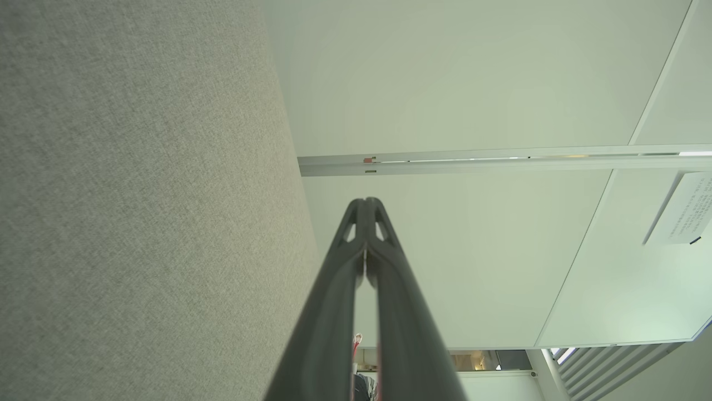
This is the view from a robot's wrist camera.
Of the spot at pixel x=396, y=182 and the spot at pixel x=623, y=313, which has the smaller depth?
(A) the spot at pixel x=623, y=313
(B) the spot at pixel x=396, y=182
B
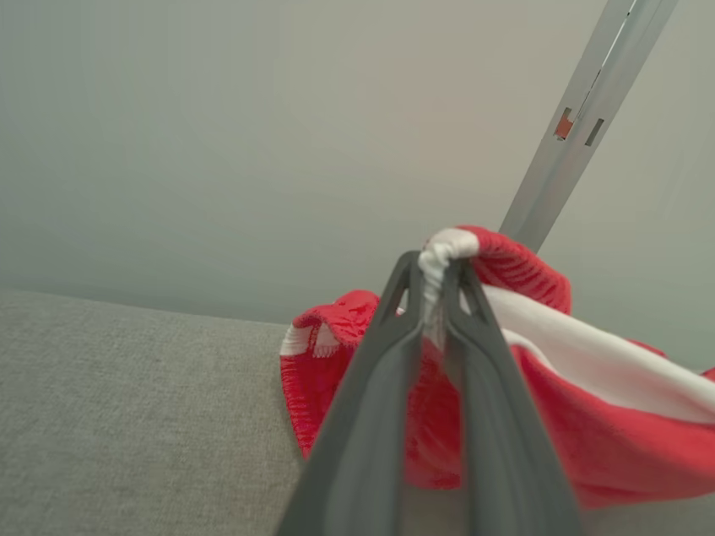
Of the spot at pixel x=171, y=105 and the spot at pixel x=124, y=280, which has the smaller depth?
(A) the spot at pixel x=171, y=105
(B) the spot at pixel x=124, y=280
A
